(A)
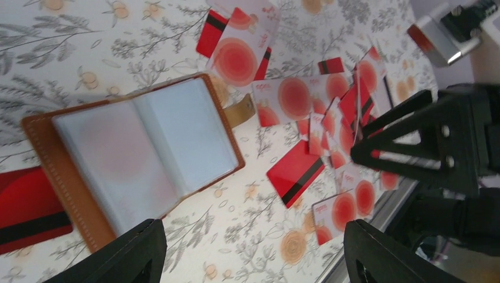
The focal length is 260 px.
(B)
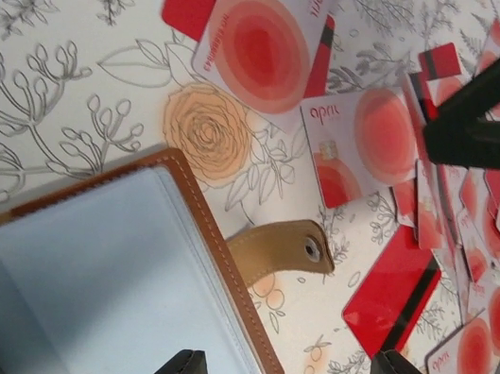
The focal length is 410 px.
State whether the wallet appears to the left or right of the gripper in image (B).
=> left
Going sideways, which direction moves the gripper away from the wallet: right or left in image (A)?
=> right
